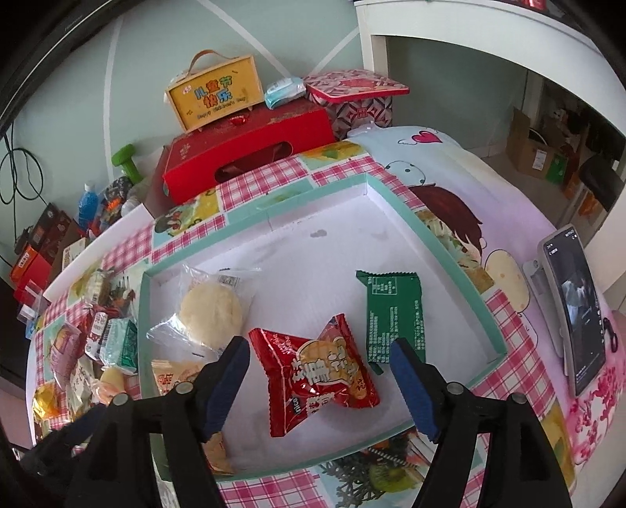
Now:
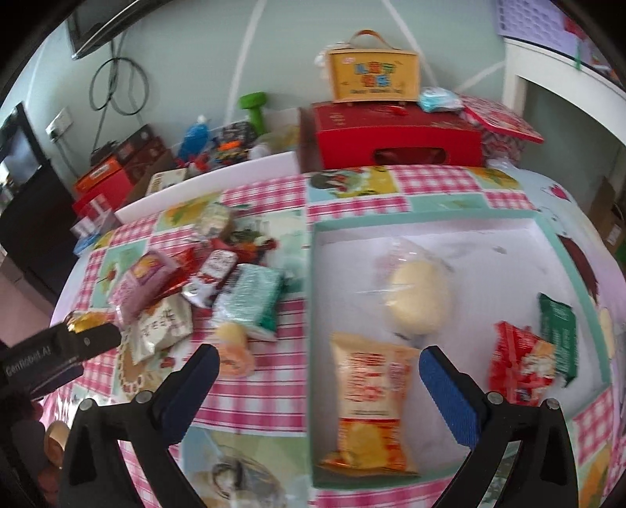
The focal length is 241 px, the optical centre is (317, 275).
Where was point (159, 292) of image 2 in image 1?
[76, 356]
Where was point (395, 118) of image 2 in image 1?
[235, 129]
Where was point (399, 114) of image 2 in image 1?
[239, 124]
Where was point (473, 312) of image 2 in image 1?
[276, 314]
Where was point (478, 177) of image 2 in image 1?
[308, 160]
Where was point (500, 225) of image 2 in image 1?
[323, 205]
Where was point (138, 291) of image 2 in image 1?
[62, 359]
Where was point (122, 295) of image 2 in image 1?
[53, 365]
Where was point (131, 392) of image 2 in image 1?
hidden
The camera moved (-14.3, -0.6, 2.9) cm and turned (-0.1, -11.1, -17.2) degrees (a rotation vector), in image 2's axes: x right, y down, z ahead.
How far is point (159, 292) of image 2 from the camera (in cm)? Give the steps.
In image 1: (76, 356)
Lens distortion: too large to triangulate
Depth ≈ 23.3 cm
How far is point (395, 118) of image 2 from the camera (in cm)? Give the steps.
In image 1: (235, 129)
Lens distortion: too large to triangulate
Depth ≈ 37.2 cm
